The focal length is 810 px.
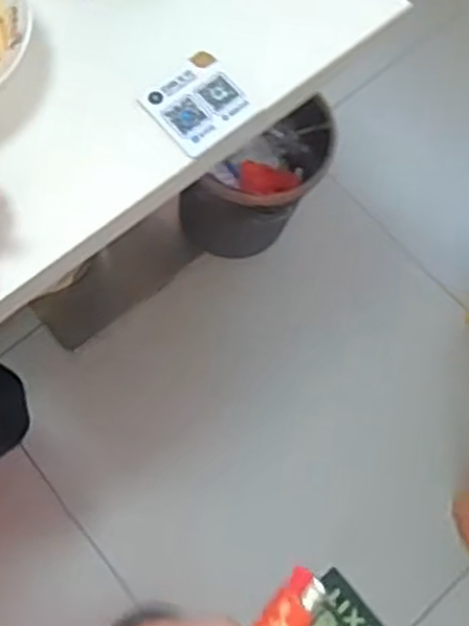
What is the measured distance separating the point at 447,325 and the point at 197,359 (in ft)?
1.429

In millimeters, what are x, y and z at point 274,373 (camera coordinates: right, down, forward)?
(68, 101, 1435)

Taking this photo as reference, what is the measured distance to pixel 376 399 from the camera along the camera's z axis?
1.407 metres

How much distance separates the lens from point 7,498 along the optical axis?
140.7 centimetres

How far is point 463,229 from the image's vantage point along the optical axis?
231.4 cm

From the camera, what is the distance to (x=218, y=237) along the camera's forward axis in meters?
1.399

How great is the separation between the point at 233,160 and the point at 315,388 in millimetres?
421

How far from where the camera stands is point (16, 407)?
1029 millimetres

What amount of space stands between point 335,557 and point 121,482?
14.77 inches

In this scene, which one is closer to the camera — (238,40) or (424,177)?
(238,40)

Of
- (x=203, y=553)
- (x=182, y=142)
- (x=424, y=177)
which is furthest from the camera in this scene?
(x=424, y=177)

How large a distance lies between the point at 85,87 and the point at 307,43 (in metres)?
0.250

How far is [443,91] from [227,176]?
1.140m

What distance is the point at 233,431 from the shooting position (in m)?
1.434

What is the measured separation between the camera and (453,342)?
4.664 ft

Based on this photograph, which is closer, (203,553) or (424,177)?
(203,553)

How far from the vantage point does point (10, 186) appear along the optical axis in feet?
2.585

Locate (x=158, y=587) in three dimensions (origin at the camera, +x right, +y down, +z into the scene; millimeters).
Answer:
(-127, 445, 1373)

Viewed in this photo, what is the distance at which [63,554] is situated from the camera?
1403 mm

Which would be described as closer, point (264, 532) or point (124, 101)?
point (124, 101)

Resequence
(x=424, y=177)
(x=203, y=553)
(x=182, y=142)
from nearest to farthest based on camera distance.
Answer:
(x=182, y=142) < (x=203, y=553) < (x=424, y=177)

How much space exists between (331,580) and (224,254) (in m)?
0.564

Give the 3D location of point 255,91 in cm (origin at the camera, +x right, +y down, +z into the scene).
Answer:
(2.3, -23.6, 84.4)
